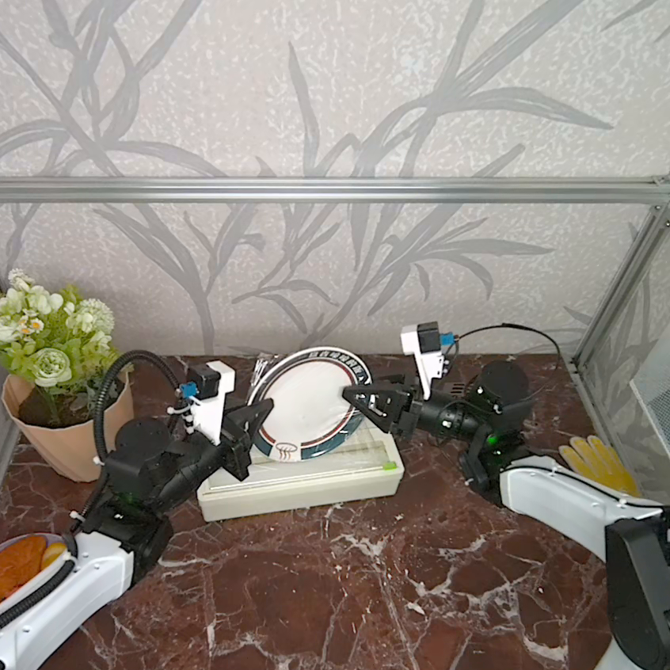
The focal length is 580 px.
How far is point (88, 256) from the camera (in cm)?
108.1
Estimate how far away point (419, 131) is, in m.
0.917
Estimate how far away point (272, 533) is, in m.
0.975
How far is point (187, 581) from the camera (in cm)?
92.3
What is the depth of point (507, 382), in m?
0.684
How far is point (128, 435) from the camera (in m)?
0.606
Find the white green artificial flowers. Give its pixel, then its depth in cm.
(51, 339), 86.9 cm
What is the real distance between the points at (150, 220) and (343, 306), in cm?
40.9
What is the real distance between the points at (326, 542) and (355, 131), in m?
0.662
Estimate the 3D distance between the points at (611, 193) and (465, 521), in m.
0.593
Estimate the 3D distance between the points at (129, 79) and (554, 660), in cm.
105.0
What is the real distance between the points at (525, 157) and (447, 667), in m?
0.806
